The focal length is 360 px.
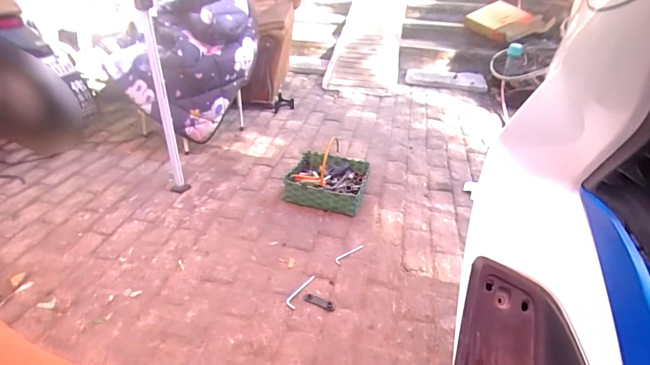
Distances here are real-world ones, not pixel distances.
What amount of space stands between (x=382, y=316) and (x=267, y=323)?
337mm

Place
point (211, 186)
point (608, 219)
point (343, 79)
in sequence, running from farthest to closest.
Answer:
point (343, 79), point (211, 186), point (608, 219)

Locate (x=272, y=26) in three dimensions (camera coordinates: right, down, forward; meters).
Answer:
(-0.304, -0.908, 2.091)

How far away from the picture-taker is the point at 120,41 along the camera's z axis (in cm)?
185.3

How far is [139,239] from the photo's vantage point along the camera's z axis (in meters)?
1.260

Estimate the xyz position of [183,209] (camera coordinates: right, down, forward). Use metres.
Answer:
(-0.567, 0.109, 1.442)

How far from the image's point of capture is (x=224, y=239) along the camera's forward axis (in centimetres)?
132.2

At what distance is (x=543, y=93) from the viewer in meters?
0.337

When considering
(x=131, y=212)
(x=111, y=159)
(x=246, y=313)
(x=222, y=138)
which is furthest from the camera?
(x=222, y=138)

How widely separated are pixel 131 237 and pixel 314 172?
757 millimetres

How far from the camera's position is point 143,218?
4.552 ft

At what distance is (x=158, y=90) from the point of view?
1383 mm

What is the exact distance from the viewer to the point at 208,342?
3.172ft

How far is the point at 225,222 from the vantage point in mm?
1392

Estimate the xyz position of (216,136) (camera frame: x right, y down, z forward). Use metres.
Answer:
(-0.618, -0.261, 2.044)

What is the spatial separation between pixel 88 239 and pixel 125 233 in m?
0.132

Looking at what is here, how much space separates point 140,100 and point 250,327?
3.921 ft

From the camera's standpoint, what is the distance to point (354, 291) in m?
1.128

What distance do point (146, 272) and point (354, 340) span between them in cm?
69.8

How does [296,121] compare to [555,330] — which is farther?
[296,121]

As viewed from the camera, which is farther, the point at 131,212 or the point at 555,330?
the point at 131,212

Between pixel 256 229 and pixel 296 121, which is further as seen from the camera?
pixel 296 121

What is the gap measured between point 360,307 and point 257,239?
457mm
